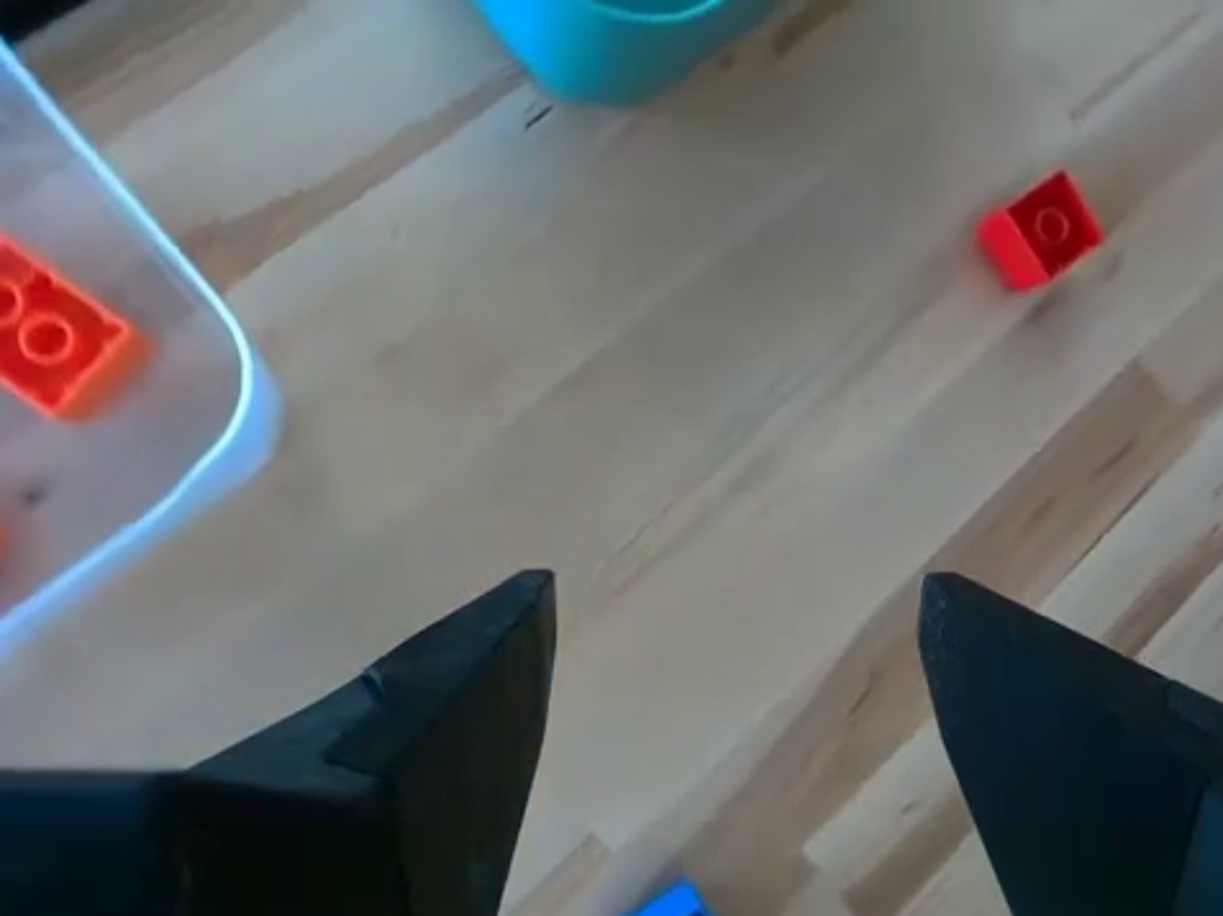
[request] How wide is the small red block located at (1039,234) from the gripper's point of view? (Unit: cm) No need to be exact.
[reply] approximately 4 cm
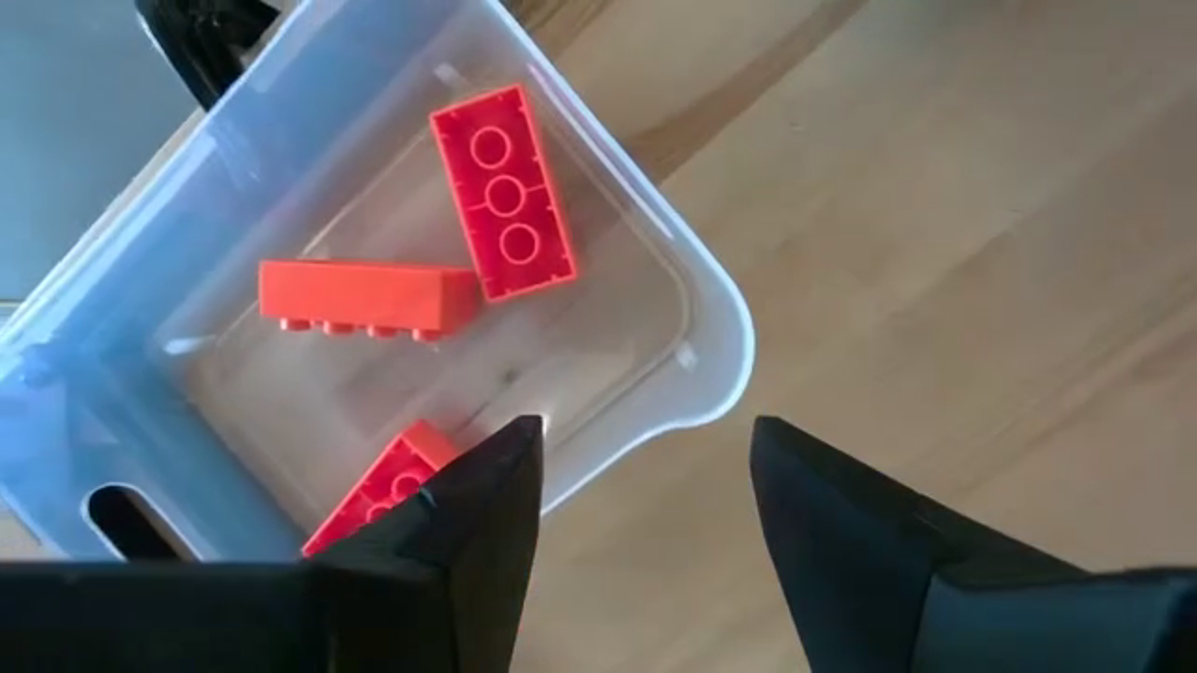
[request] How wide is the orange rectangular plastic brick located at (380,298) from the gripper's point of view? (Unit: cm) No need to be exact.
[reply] approximately 2 cm
